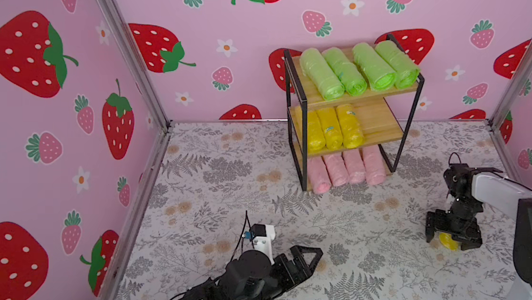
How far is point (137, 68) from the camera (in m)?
1.052
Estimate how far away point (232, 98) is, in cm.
117.8
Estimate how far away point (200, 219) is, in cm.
99.3
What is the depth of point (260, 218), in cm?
99.4
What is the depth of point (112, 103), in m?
0.960
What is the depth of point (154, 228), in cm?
97.6
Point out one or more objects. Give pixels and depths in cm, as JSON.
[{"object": "yellow roll", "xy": [333, 134], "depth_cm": 90.2}, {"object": "green roll", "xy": [406, 74], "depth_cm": 80.3}, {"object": "green roll", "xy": [378, 73], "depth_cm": 81.0}, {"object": "wooden three-tier black-frame shelf", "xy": [386, 113], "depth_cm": 102.9}]
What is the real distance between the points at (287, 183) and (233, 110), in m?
0.359
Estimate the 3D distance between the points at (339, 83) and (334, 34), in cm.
30.8
